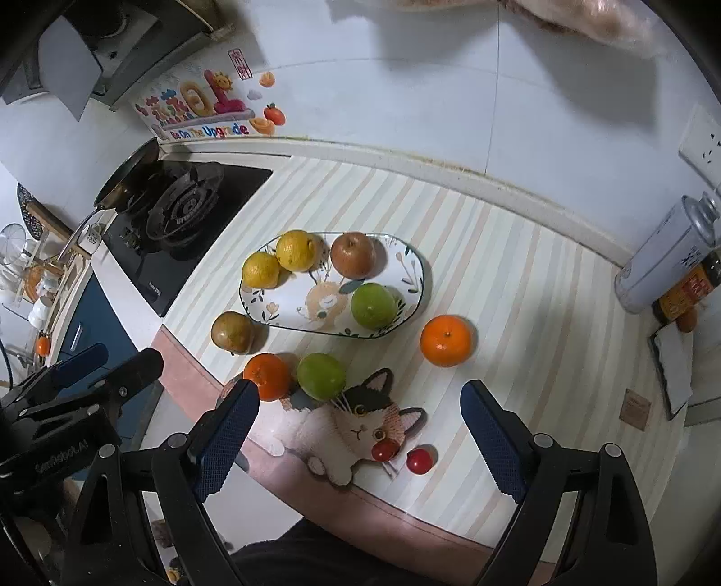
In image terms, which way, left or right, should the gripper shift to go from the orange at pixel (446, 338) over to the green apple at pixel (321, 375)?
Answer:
left
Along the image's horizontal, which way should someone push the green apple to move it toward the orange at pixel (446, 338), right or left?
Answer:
right
